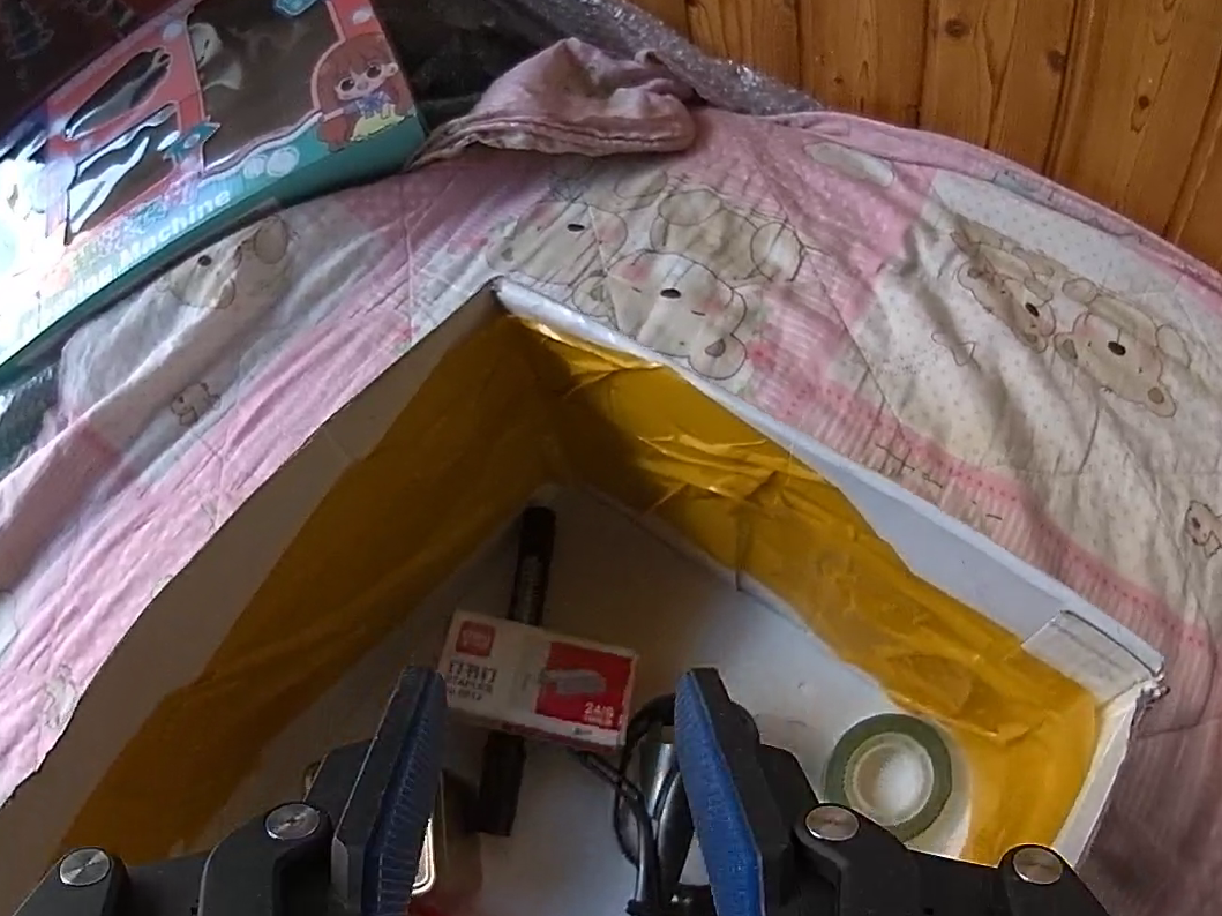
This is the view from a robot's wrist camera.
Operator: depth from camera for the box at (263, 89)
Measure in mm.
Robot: I'd estimate 427 mm.
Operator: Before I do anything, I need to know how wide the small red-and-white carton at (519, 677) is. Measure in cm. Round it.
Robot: 4 cm wide.
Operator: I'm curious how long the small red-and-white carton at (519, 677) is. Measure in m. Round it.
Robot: close to 0.07 m
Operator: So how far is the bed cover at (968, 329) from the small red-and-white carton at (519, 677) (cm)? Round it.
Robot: approx 28 cm
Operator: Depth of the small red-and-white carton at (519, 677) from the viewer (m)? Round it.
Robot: It's 0.25 m away.
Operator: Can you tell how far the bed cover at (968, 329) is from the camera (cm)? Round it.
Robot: Estimated at 32 cm.
